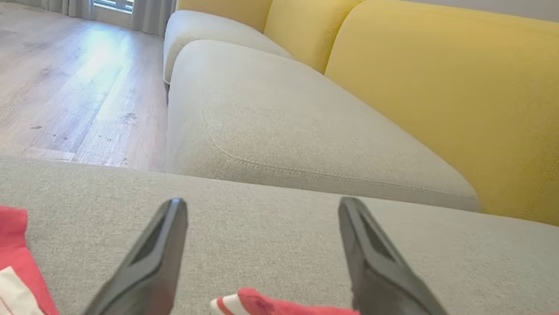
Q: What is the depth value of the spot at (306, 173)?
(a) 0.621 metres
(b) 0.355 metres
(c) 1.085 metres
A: (a)
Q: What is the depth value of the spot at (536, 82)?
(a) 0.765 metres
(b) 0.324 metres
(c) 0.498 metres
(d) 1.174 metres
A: (a)
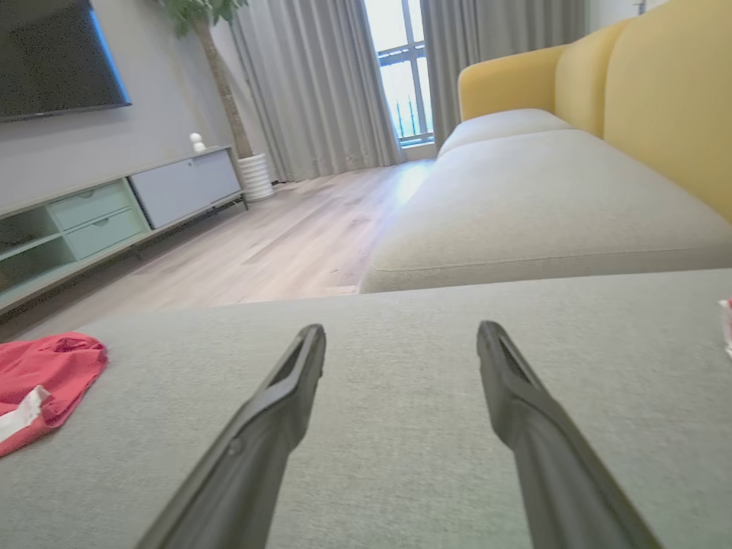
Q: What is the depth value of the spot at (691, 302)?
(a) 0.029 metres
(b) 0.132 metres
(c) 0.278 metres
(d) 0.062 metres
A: (c)
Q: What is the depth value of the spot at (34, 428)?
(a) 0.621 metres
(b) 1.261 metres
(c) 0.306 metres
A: (c)
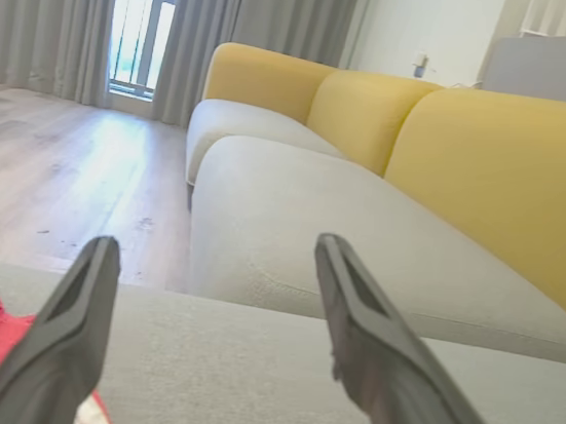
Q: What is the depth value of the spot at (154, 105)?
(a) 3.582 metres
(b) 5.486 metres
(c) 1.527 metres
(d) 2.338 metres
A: (a)
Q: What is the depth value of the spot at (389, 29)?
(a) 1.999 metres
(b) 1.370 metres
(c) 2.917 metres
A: (c)
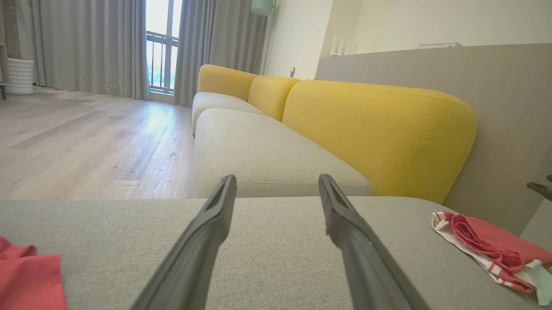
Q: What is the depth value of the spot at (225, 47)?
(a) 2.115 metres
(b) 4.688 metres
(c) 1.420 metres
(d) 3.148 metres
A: (d)
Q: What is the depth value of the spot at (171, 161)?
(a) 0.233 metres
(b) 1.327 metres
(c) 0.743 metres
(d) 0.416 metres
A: (b)
